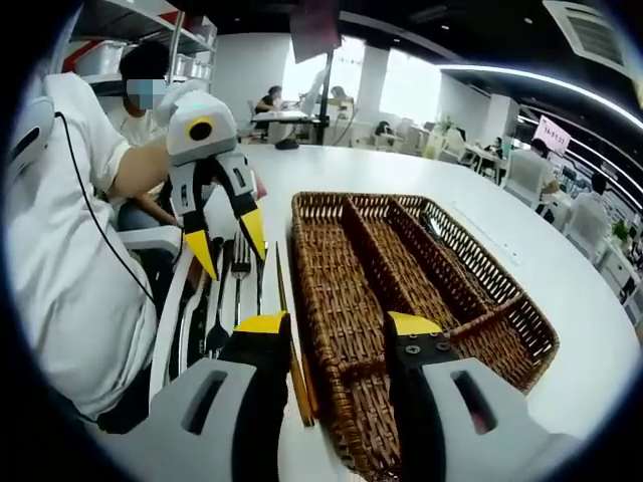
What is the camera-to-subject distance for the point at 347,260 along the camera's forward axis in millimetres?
272

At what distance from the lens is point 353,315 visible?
0.20 metres

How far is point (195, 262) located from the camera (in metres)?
0.23

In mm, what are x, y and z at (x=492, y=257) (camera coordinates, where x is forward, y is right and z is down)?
(234, 225, 44)

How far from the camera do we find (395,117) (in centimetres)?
389.6

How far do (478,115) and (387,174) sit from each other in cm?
558.3

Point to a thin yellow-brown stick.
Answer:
[294,362]

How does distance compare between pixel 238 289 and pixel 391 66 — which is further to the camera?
pixel 391 66

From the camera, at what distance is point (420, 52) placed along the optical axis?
3.07 meters

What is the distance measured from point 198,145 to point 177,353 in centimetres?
20.3

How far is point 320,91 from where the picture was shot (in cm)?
88.8

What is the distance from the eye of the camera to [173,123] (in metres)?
0.14

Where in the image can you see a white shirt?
(60, 251)

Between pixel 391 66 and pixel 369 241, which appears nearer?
pixel 369 241

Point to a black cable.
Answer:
[92,213]

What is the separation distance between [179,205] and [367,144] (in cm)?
430.2

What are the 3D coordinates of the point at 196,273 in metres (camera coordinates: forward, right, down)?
(0.217, -0.165, 0.058)

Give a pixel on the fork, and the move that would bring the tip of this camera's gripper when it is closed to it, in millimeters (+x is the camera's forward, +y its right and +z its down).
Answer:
[239,266], offset (111, -123, -6)

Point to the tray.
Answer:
[522, 312]

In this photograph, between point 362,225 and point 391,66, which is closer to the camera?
point 362,225

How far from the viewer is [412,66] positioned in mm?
3302

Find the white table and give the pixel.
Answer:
(563, 261)

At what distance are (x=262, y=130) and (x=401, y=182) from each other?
3.09 metres
